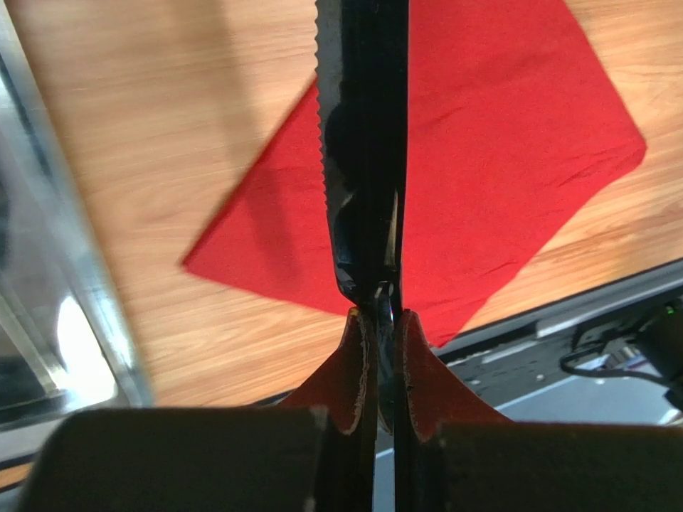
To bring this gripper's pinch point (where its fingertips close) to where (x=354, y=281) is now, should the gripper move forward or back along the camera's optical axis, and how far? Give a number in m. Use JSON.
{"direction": "back", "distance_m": 0.021}

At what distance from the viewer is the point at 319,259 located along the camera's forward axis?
9.94 inches

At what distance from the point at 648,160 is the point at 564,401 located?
0.356 meters

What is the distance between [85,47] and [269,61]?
0.193 feet

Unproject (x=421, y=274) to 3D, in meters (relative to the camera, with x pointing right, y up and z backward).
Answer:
(0.051, -0.012, -0.289)

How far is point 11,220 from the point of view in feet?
0.617

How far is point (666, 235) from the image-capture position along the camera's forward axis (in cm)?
36.0

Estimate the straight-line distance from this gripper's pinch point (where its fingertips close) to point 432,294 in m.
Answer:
0.166

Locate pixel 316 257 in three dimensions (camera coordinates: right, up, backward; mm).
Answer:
(-12, -1, -251)

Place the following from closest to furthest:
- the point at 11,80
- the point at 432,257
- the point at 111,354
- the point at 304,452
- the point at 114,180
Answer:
1. the point at 304,452
2. the point at 11,80
3. the point at 114,180
4. the point at 111,354
5. the point at 432,257

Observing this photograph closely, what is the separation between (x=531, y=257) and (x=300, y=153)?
0.193 m

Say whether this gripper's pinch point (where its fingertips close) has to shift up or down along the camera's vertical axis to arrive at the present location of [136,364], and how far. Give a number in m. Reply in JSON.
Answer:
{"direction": "down", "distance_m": 0.038}

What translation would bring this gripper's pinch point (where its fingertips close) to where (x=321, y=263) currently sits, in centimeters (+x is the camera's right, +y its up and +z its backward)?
(-2.5, 1.6, -10.7)

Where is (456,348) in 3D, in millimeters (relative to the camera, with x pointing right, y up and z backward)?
(97, -77, -378)

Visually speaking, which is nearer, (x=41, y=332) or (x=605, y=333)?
(x=41, y=332)

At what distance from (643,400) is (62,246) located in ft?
2.431

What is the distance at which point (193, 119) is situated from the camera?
0.184 meters

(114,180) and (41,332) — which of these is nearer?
(114,180)

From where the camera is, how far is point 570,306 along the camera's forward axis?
0.392 m

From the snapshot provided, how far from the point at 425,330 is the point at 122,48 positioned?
25.2 cm

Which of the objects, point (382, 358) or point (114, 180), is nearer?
point (382, 358)

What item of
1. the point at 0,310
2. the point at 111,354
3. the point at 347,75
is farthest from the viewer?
the point at 111,354

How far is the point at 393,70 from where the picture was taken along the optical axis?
9.1cm

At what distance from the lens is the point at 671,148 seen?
282mm

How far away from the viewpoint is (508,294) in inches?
13.50

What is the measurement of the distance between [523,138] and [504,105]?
27 mm

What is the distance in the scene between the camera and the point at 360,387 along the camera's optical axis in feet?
0.272
